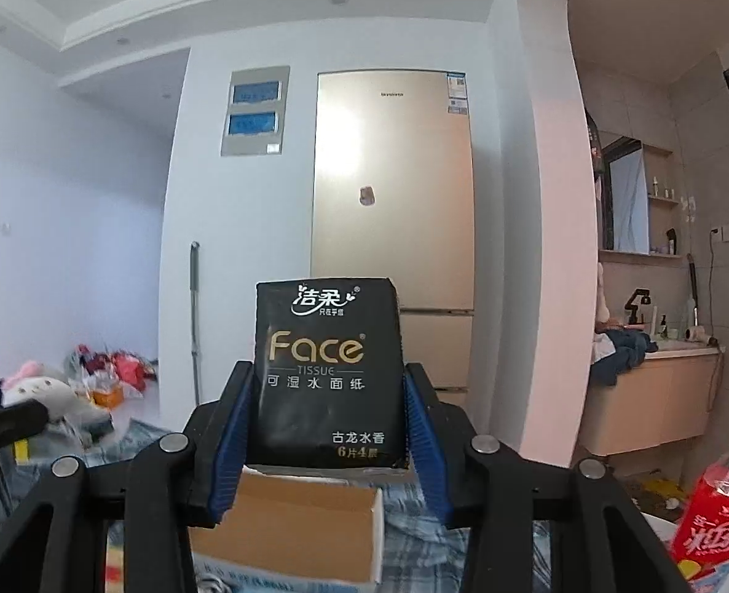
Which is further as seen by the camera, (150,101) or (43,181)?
(150,101)

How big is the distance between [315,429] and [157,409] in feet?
9.454

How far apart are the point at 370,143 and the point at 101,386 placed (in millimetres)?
2503

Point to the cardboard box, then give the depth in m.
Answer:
[289,525], 0.413 m

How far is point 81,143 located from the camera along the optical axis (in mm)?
2243

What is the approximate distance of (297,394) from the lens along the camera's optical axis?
106mm

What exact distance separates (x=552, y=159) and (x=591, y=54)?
1.013m

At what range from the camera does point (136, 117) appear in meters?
2.717

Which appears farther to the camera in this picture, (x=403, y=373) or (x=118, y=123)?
(x=118, y=123)

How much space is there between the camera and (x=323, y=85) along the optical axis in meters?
1.161

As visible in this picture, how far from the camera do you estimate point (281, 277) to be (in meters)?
1.723

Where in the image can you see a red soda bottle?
[720, 503]

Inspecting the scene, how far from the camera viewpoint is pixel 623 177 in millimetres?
1804

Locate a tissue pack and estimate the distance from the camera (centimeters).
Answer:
[326,374], 11.0 centimeters

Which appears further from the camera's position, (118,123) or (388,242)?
(118,123)

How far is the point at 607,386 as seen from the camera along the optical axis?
46.56 inches

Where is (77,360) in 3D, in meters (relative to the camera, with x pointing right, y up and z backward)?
(-2.257, -0.552, -2.341)

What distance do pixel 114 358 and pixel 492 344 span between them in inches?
110.85

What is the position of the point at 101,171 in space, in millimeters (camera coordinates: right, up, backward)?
(-2247, 1063, -2549)

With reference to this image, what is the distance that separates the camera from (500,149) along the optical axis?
163.5cm
